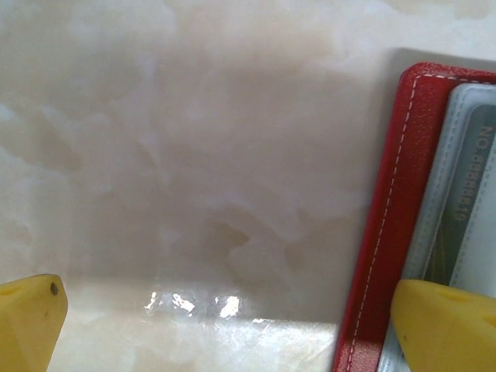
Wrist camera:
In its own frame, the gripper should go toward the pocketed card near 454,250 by 6.1 centimeters right and 1.5 centimeters up.
